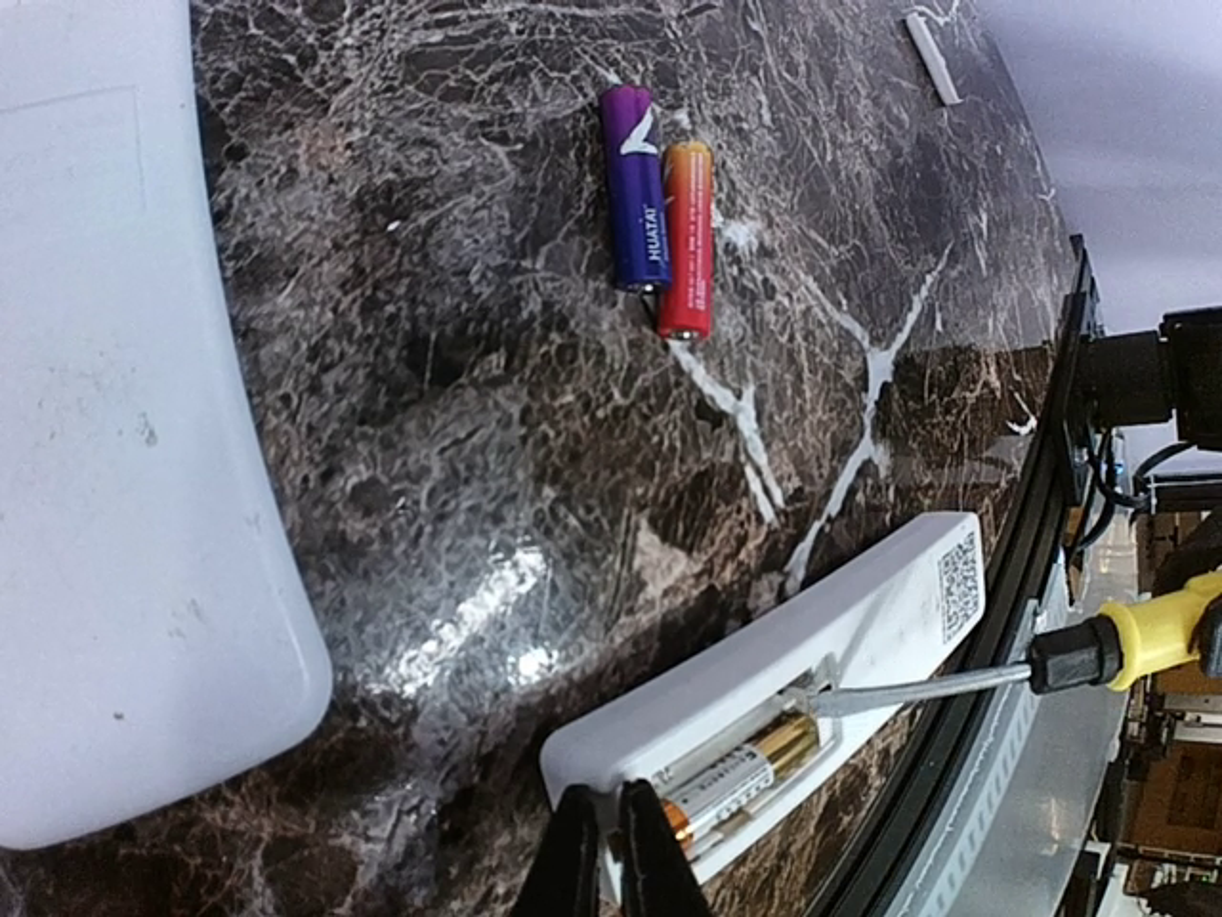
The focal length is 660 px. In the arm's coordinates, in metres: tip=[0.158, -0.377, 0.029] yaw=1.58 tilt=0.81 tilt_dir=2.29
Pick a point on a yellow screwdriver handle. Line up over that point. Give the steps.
Yellow screwdriver handle: at (1156, 629)
Going straight down, the gripper lands at: (545, 774)
Gap right in the picture ~ 0.089 m
Gap up in the picture ~ 0.019 m
Picture right, in the arm's axes = (cos(yaw), sin(yaw)) = (cos(1.58), sin(1.58)) = (-0.009, 1.000)
Picture up, in the arm's axes = (-sin(yaw), cos(yaw)) = (-1.000, -0.009)
Move = gap right * picture right + gap up * picture up = 0.089 * (-0.009, 1.000) + 0.019 * (-1.000, -0.009) = (-0.020, 0.089) m
New position = tip + move = (0.158, -0.377) + (-0.020, 0.089) = (0.138, -0.288) m
Distance to move = sqrt((-0.020)**2 + 0.089**2) = 0.091 m
Lined up to begin with (within 0.02 m)? 0.091 >= 0.02, so no
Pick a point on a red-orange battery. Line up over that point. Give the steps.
Red-orange battery: at (684, 314)
Going straight down, the gripper lands at: (545, 774)
Gap right in the picture ~ 0.026 m
Gap up in the picture ~ 0.084 m
Picture right, in the arm's axes = (cos(yaw), sin(yaw)) = (cos(1.58), sin(1.58)) = (-0.009, 1.000)
Picture up, in the arm's axes = (-sin(yaw), cos(yaw)) = (-1.000, -0.009)
Move = gap right * picture right + gap up * picture up = 0.026 * (-0.009, 1.000) + 0.084 * (-1.000, -0.009) = (-0.084, 0.025) m
New position = tip + move = (0.158, -0.377) + (-0.084, 0.025) = (0.074, -0.352) m
Distance to move = sqrt((-0.084)**2 + 0.025**2) = 0.088 m
Lined up to begin with (within 0.02 m)? 0.088 >= 0.02, so no
